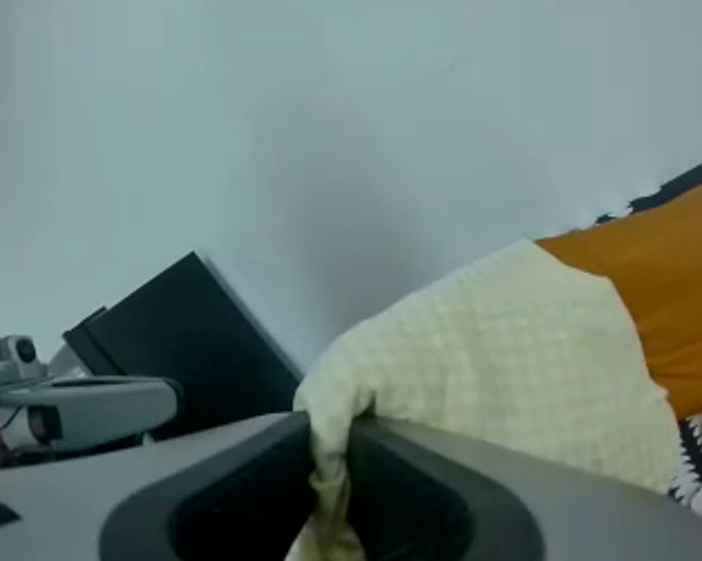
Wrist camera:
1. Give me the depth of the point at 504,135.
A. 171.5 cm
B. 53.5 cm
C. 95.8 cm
B. 53.5 cm
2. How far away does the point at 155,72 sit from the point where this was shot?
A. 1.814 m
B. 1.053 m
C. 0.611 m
C. 0.611 m
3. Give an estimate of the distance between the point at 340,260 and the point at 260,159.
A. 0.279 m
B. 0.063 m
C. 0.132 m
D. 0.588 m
A. 0.279 m
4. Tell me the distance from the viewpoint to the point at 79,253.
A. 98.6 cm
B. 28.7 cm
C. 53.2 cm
A. 98.6 cm
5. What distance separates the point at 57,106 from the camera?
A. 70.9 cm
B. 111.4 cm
A. 70.9 cm
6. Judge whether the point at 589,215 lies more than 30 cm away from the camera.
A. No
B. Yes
B. Yes
